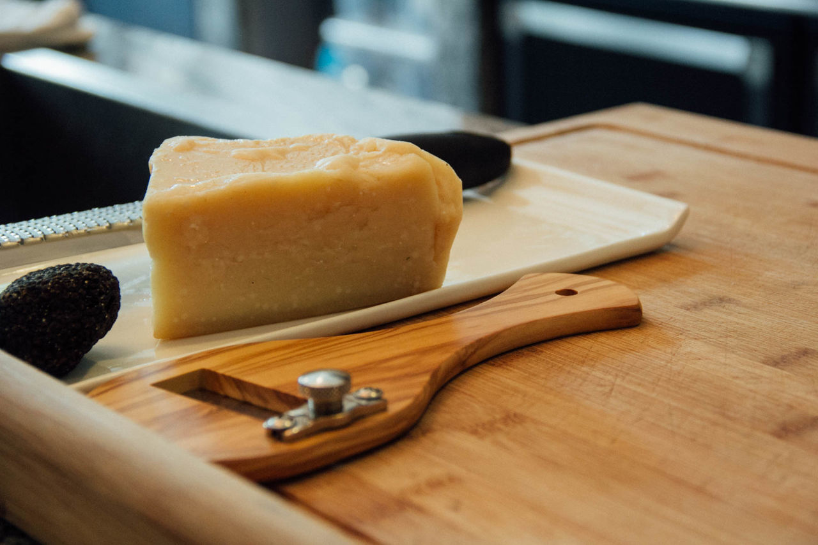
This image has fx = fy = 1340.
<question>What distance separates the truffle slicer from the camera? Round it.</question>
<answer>48 centimetres</answer>
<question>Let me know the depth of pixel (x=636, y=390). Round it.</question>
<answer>48 centimetres</answer>
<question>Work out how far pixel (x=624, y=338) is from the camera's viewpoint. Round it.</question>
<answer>53 centimetres</answer>
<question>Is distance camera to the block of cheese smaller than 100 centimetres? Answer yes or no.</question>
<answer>yes</answer>
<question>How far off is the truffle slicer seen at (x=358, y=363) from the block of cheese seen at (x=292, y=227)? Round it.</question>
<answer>6 centimetres</answer>
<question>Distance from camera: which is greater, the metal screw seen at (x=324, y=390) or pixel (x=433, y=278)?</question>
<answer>pixel (x=433, y=278)</answer>
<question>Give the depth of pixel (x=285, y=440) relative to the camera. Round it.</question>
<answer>43 centimetres</answer>
